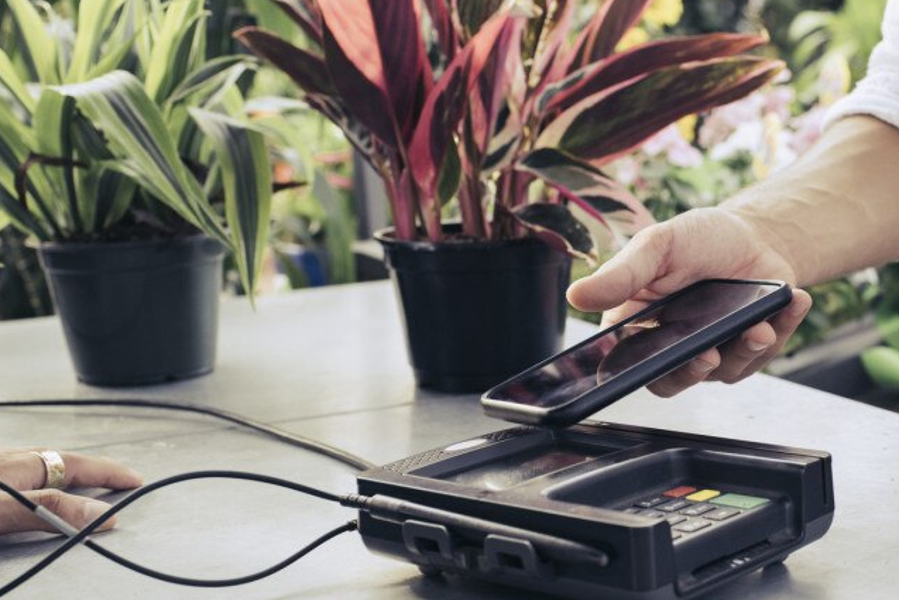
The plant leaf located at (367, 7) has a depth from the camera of 123.0 cm.
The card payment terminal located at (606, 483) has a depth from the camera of 96.9 cm.
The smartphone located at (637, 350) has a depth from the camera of 103.5 cm.
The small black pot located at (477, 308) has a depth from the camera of 129.5 cm.
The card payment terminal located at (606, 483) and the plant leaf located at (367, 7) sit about 38.8 cm from each other.
